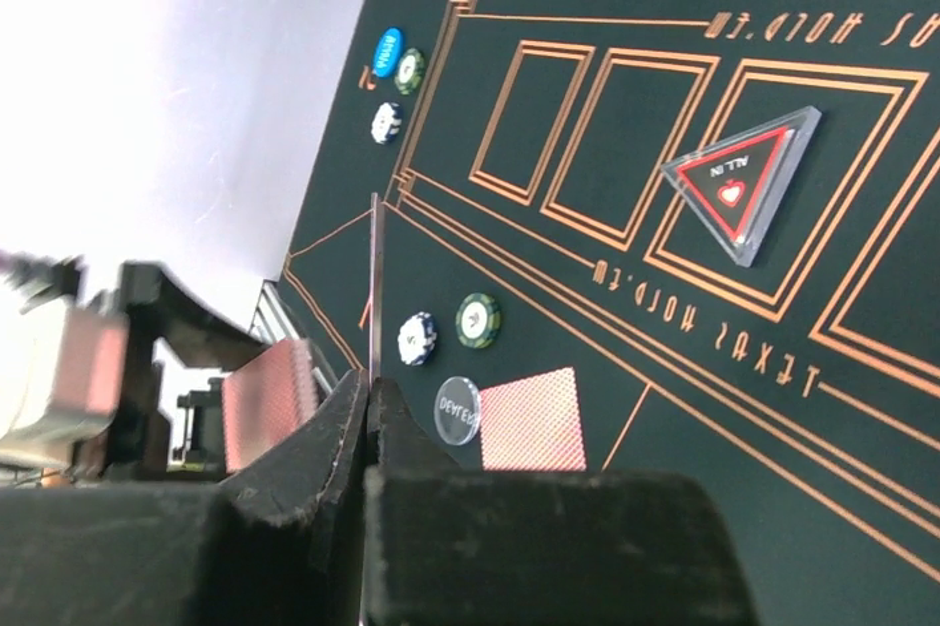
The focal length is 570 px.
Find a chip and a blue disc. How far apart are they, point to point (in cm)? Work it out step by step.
Chip: pixel (480, 315), depth ≈ 41.4 cm
Blue disc: pixel (390, 47), depth ≈ 59.5 cm
Gap across the image ≈ 28.9 cm
Depth gap = 59.5 − 41.4 = 18.1 cm
Straight-line distance = √(gap across the image² + depth gap²) = √(28.9² + 18.1²) = 34.1 cm
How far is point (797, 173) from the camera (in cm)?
25.1
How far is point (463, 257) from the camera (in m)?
0.45
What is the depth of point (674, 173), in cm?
29.4
